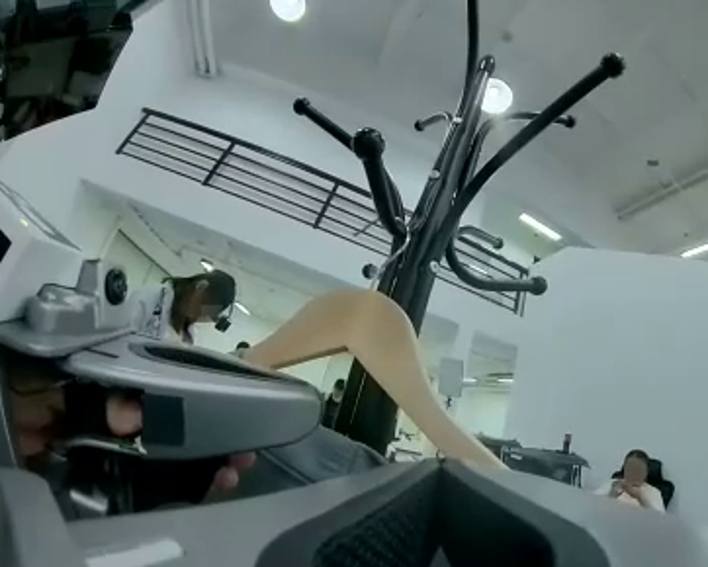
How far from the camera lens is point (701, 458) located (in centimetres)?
79.1

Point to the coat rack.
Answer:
[442,174]

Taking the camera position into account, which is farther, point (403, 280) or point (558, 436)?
point (558, 436)

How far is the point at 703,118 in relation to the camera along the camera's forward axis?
6.590 feet

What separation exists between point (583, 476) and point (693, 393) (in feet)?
3.562

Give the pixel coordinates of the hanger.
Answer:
(356, 333)

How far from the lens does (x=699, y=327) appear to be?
3.960ft

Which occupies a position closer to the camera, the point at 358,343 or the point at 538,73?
the point at 358,343

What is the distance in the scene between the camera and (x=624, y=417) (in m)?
1.478

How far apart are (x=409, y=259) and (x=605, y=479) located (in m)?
2.512

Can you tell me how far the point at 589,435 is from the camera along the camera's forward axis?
5.537 ft

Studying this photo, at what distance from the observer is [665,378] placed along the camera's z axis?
1305mm

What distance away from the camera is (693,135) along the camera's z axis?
2273mm

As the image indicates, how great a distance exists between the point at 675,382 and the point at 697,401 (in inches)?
9.41

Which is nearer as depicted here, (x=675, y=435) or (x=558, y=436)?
(x=675, y=435)

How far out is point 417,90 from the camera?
3933 millimetres

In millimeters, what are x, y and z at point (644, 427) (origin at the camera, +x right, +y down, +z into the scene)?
(2042, 1055, 1284)

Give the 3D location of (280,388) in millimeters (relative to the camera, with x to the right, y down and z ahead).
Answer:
(-32, 42, 122)

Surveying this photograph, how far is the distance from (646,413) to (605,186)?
4.181 meters
